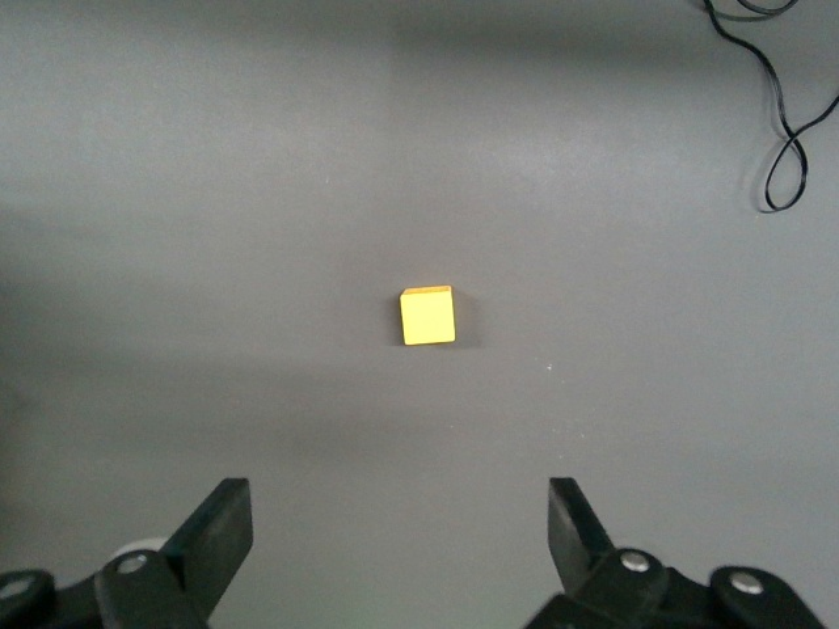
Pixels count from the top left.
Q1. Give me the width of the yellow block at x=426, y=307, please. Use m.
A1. Just about 0.049 m.

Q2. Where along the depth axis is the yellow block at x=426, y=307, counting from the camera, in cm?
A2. The depth is 50.0 cm.

